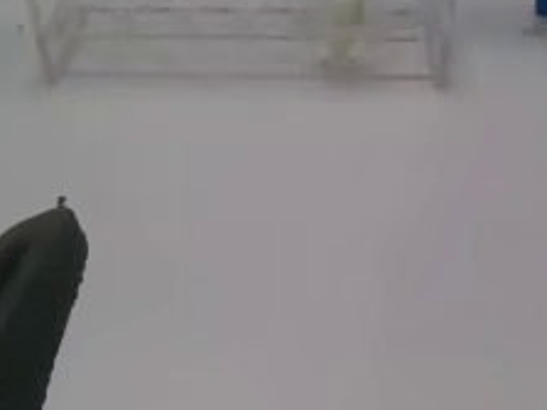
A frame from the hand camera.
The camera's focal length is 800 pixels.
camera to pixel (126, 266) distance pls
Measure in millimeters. 361 millimeters
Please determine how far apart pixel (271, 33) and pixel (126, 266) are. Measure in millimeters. 186 millimeters
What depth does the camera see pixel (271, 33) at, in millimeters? 480 millimeters
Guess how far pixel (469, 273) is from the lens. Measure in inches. 13.7 inches
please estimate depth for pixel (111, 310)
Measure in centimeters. 33.9 centimeters
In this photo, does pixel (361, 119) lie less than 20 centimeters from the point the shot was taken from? no
